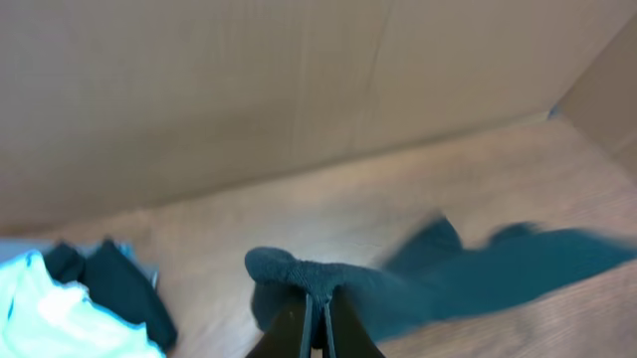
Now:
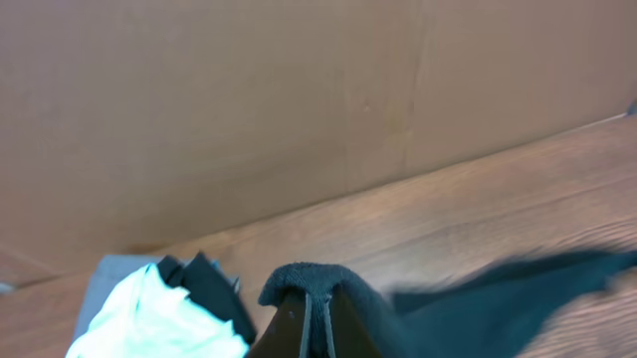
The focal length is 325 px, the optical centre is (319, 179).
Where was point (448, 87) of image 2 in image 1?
[407, 69]
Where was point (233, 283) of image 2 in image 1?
[150, 275]
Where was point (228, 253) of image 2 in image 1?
[145, 236]
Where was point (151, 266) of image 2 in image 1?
[34, 254]
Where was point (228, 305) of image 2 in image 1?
[142, 304]
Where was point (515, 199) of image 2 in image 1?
[454, 190]
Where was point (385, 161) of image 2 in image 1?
[333, 142]
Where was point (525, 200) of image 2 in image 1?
[462, 191]
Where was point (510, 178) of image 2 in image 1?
[450, 169]
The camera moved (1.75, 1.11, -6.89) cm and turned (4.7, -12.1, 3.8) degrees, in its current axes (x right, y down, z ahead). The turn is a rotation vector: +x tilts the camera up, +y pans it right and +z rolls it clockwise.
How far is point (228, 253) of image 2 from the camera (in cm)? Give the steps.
Match in image 1: (145, 236)
Lens distortion: small
With the camera's turn undone = (145, 236) rotated by (-4.7, 12.1, -3.8) degrees = (228, 267)
Disparity in y = 267 - 253 = 14 px
Pixels from centre = 267 - 179 = 88 px
Depth = (focal length * move down - pixels from centre * move ahead) / disparity = (325 * 1.11 - 88 * (-6.89)) / 14 = (360.75 - (-606.32)) / 14 = 967.07 / 14 = 69.1 cm
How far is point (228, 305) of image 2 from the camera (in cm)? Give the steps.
Match in image 1: (142, 304)
Lens distortion: small
With the camera's turn undone = (142, 304) rotated by (-4.7, 12.1, -3.8) degrees = (227, 332)
Disparity in y = 332 - 305 = 27 px
Pixels from centre = 332 - 179 = 153 px
Depth = (focal length * move down - pixels from centre * move ahead) / disparity = (325 * 1.11 - 153 * (-6.89)) / 27 = (360.75 - (-1054.17)) / 27 = 1414.92 / 27 = 52.4 cm
